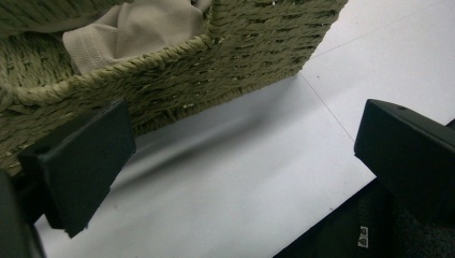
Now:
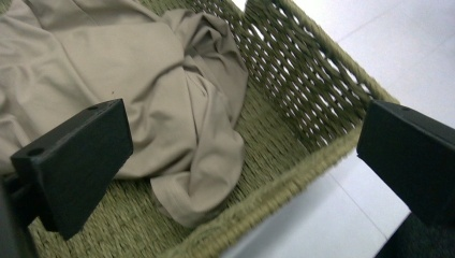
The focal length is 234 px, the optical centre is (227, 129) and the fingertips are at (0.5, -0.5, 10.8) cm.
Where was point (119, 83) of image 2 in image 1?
out of view
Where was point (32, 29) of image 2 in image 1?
out of view
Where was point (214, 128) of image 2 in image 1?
out of view
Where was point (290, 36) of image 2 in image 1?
out of view
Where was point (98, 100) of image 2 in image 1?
out of view
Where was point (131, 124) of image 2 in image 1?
out of view
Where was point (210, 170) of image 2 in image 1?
[145, 23]
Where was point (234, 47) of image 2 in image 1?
out of view
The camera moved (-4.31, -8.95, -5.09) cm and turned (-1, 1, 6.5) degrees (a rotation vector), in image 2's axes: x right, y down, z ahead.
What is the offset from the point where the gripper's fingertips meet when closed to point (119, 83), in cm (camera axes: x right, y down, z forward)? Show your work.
Match in image 1: out of view, so can't triangulate
Estimated depth: about 20.4 cm
Right of the camera = (x - centre x) * depth / focal length = (119 - 227) * 20.4 / 234 = -9.4 cm
Down from the camera = (y - centre y) * depth / focal length = (83 - 129) * 20.4 / 234 = -4.0 cm
From the fingertips = (right, down, depth) - fingertips = (-9.4, -4.0, 20.4) - (0.5, -0.5, 10.8) = (-9.9, -3.5, 9.6) cm
Between the fingers? no
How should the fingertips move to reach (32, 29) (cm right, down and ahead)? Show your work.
Match in image 1: out of view, so can't triangulate
Estimated depth: about 22.7 cm
Right of the camera: about -19.1 cm
Down from the camera: about -9.8 cm
From the fingertips = (right, down, depth) - fingertips = (-19.1, -9.8, 22.7) - (0.5, -0.5, 10.8) = (-19.6, -9.3, 11.9) cm
Between the fingers? no
